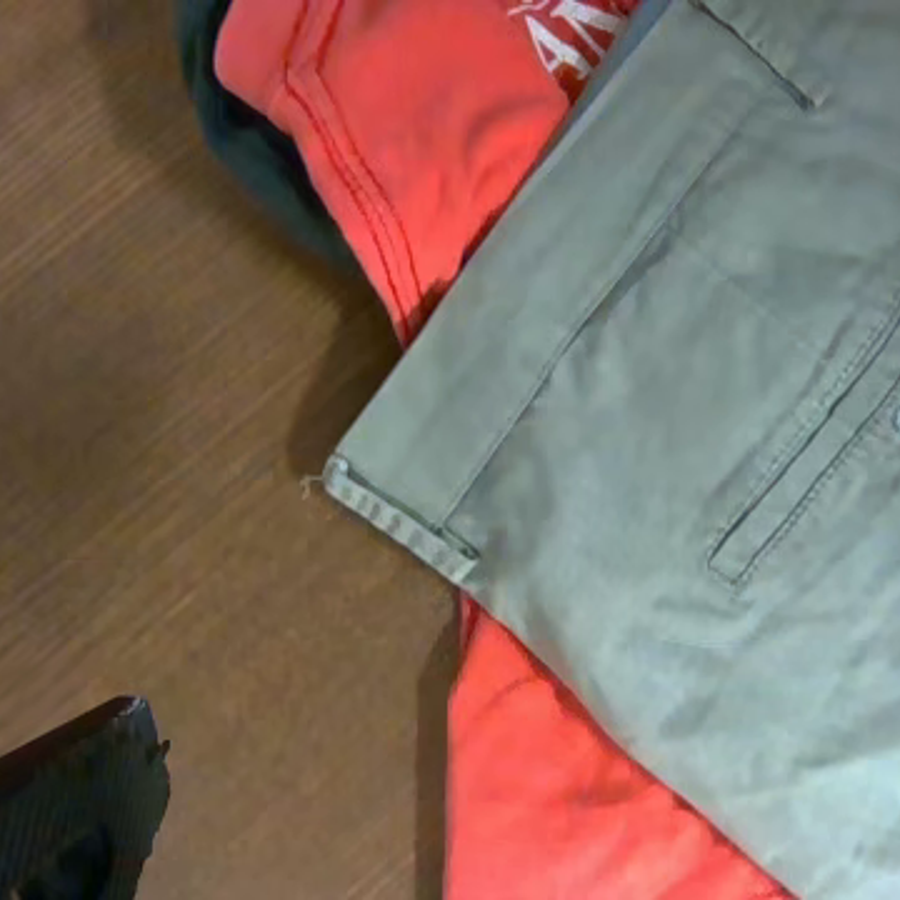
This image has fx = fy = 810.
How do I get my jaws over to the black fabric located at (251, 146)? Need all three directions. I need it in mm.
left: 77 mm, up: 55 mm, forward: 155 mm

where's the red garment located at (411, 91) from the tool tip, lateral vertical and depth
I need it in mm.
left: 35 mm, up: 68 mm, forward: 161 mm

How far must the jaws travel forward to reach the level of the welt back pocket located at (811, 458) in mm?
143 mm

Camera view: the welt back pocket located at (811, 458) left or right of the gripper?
right

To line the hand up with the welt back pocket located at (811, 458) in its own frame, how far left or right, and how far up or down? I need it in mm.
right: 78 mm, down: 30 mm

